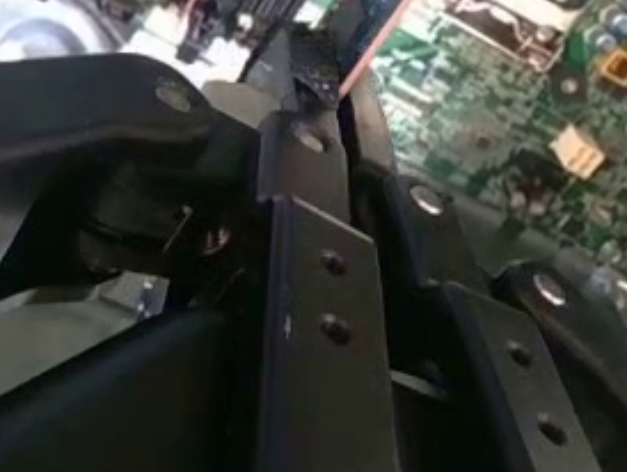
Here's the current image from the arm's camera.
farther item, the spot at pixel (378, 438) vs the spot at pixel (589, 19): The spot at pixel (589, 19)
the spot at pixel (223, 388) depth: 8.1 cm
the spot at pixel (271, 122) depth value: 12.2 cm
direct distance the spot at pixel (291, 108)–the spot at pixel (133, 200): 3.3 cm
